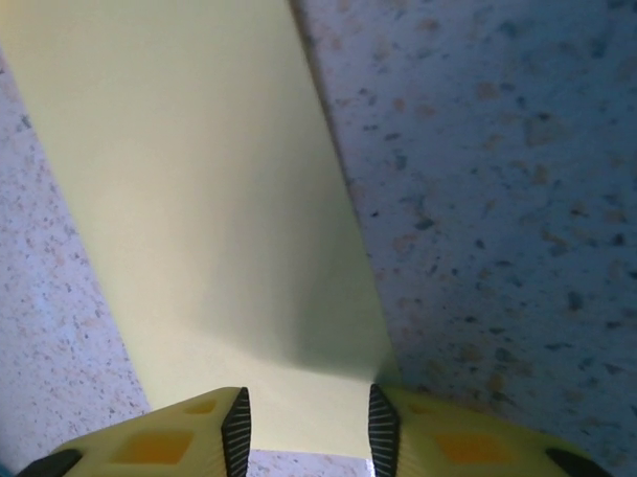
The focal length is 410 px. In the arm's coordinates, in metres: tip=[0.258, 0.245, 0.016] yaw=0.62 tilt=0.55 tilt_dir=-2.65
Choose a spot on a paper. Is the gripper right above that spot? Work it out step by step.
Paper: at (175, 110)
Going straight down, the gripper lands at: (328, 384)
Offset right in the picture: about -0.040 m
Offset up in the picture: about 0.063 m
Picture right, in the arm's axes = (cos(yaw), sin(yaw)) = (cos(0.62), sin(0.62)) = (0.814, 0.581)
Picture up, in the arm's axes = (-sin(yaw), cos(yaw)) = (-0.581, 0.814)
Move = offset right * picture right + offset up * picture up = -0.040 * (0.814, 0.581) + 0.063 * (-0.581, 0.814) = (-0.069, 0.028) m
Target = tip + move = (0.258, 0.245) + (-0.069, 0.028) = (0.189, 0.273) m
Length of the move = sqrt((-0.069)^2 + 0.028^2) = 0.074 m
Lined up (within 0.02 m)? 0.074 >= 0.02, so no
